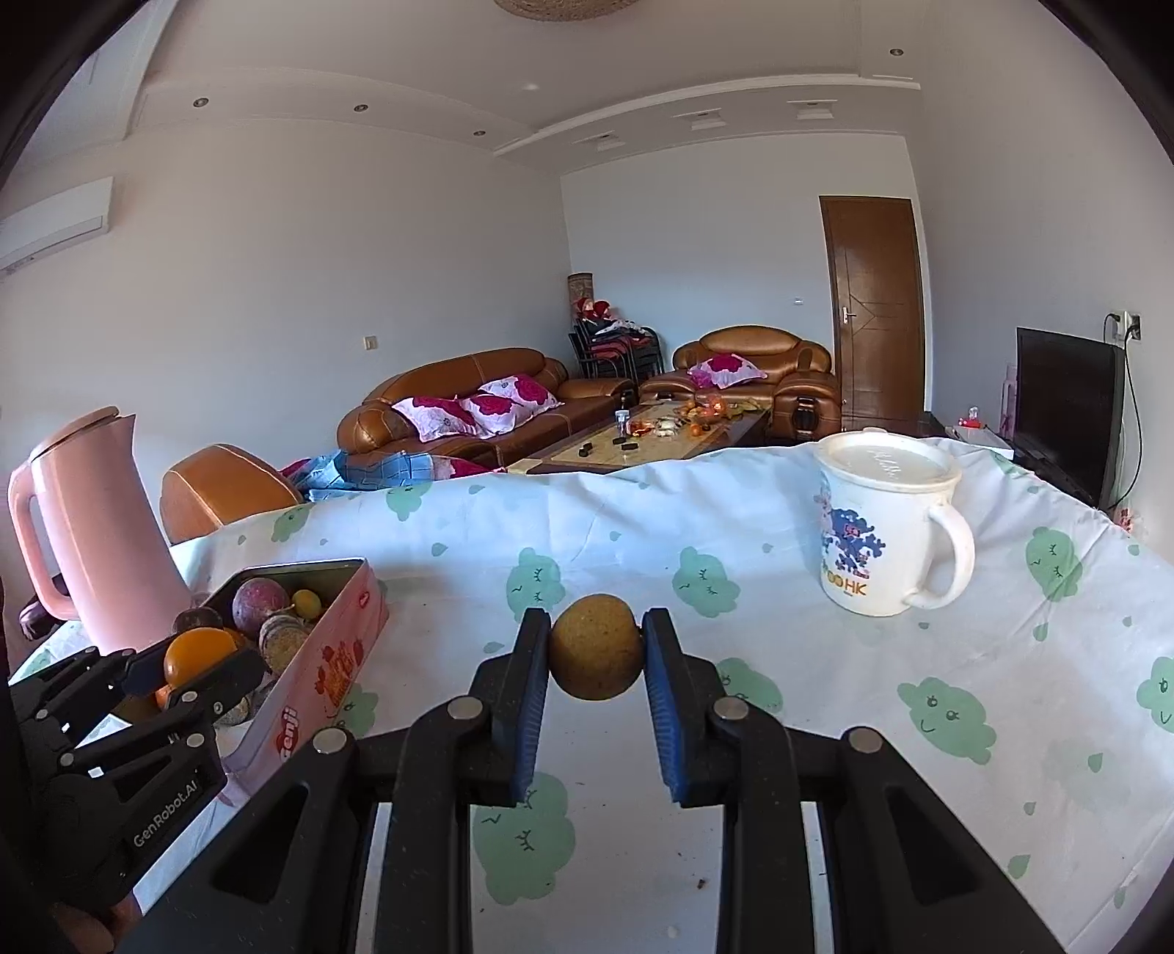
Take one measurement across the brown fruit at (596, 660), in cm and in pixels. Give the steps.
True size ≈ 2.8 cm
Edge pixels: (596, 594), (596, 701)
Size in the image = 701 - 594 = 107 px
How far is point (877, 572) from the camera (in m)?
0.229
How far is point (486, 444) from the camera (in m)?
2.326
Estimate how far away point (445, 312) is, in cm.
308.7
